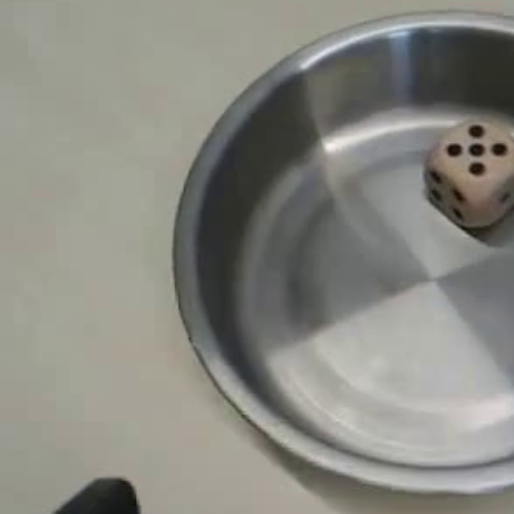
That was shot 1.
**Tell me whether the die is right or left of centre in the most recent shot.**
right

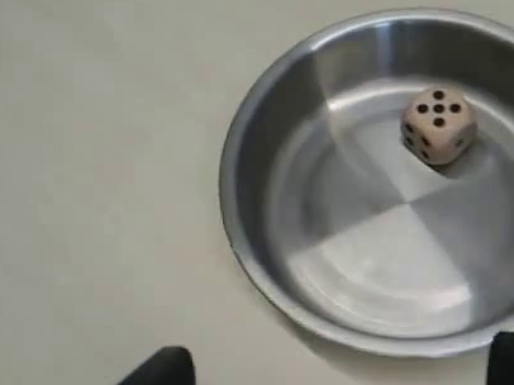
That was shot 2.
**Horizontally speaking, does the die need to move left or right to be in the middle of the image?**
left

